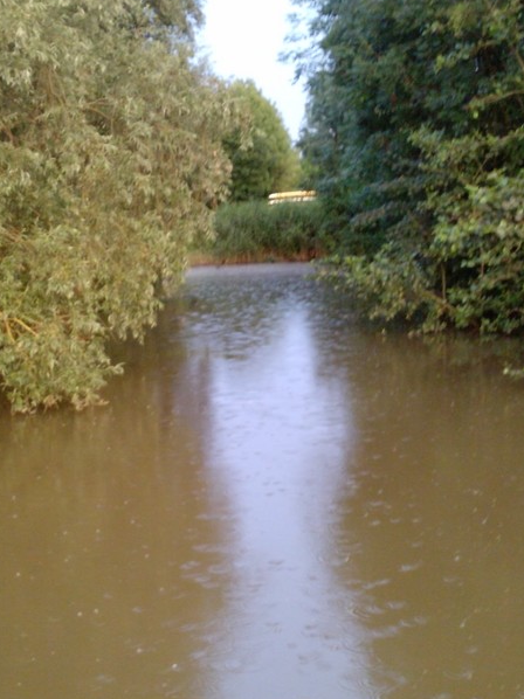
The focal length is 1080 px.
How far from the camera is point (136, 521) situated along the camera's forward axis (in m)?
7.30

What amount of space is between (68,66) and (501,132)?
7049 mm

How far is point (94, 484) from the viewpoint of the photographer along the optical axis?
8.35 m

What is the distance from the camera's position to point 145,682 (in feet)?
15.9

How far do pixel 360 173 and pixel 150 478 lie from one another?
540 inches

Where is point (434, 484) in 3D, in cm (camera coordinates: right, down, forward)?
(126, 99, 789)

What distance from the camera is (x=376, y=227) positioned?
889 inches

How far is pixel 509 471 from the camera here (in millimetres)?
8144

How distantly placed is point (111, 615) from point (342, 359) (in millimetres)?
9215

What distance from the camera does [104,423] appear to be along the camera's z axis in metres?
10.7

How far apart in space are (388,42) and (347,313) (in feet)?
17.1

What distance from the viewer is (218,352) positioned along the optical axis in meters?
16.0

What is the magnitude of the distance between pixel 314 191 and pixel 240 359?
15725mm

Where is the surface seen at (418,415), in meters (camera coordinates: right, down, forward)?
(1.51, 0.64, 10.47)

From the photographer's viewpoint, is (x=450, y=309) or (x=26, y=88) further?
(x=450, y=309)

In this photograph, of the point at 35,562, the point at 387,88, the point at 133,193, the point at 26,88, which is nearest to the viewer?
the point at 35,562

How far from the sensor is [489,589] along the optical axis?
5.78m

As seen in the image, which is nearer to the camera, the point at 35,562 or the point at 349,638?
the point at 349,638

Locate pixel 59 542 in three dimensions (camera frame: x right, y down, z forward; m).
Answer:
(-1.30, 1.24, 6.89)

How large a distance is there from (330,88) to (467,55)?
8.26 metres

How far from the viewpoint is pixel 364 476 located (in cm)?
819

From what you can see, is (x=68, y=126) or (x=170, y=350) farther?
(x=170, y=350)

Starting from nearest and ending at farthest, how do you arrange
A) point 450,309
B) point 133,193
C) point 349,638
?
point 349,638
point 133,193
point 450,309
